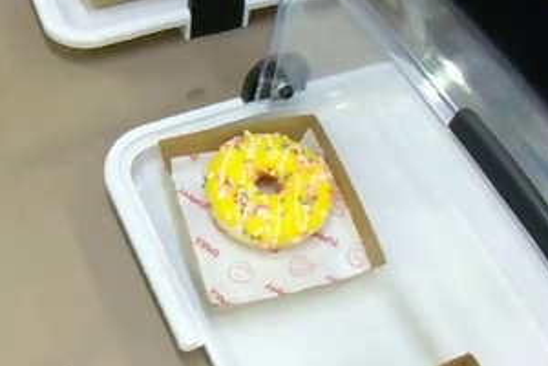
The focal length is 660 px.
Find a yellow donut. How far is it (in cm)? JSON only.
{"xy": [271, 187], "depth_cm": 47.9}
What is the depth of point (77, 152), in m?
0.515
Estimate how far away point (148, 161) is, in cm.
49.3
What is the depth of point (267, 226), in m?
0.462
